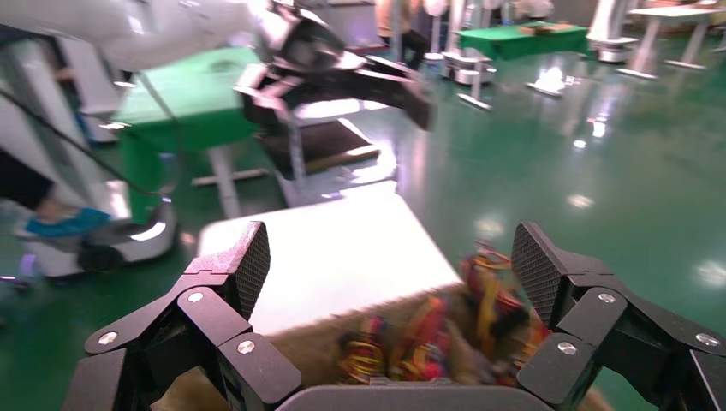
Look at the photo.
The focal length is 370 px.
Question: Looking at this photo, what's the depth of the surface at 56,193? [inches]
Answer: 59.0 inches

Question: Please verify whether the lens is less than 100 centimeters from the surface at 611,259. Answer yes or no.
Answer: no

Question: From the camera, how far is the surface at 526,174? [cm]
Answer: 250.3 centimeters

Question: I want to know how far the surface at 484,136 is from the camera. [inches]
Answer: 119.8 inches

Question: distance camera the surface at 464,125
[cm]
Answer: 327.7 centimeters

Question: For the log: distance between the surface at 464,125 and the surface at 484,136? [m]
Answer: 0.293 meters

